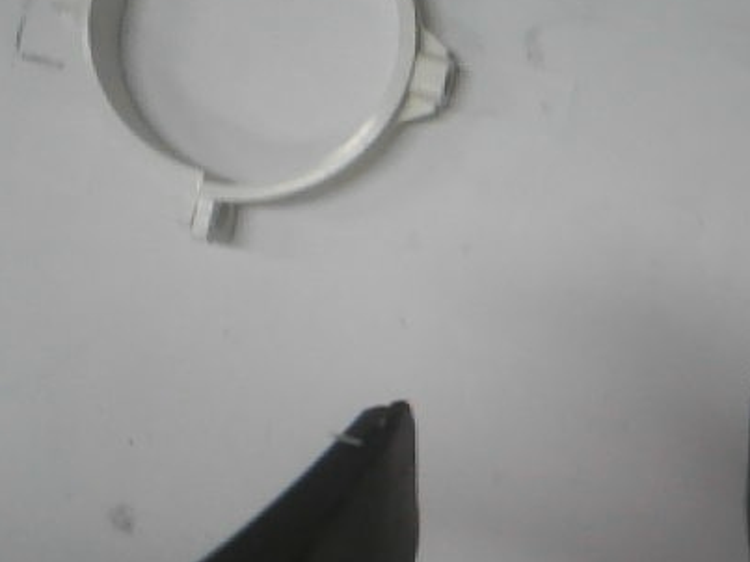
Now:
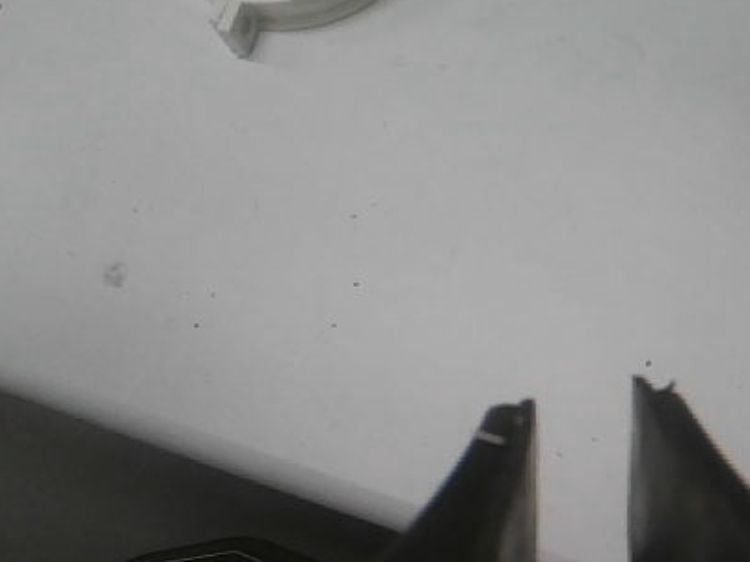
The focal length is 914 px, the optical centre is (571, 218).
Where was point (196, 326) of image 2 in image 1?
out of view
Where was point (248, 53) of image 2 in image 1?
[229, 238]
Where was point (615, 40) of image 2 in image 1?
[670, 207]
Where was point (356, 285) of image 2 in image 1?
hidden
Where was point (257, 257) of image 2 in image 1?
hidden
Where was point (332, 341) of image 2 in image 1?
out of view
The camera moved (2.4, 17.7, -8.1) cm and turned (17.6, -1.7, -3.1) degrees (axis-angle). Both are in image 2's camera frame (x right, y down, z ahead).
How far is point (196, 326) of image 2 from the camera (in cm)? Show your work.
Same point in image 1: out of view, so can't triangulate
Estimated depth ≈ 35.9 cm
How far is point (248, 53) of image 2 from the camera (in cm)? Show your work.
Same point in image 1: (229, 238)
Lens distortion: small
Without the rotation = (229, 238) rotated by (-17.6, 1.7, 3.1) degrees = (234, 509)
Shift in y = 509 − 53 = 456 px
Pixels from centre = 509 − 218 = 291 px
Depth = (focal length × move down − pixels from centre × move ahead) ÷ shift = (914 × 17.7 − 291 × (-8.1)) ÷ 456 = (16177.8 − (-2357.1)) ÷ 456 = 18534.9 ÷ 456 = 40.6 cm
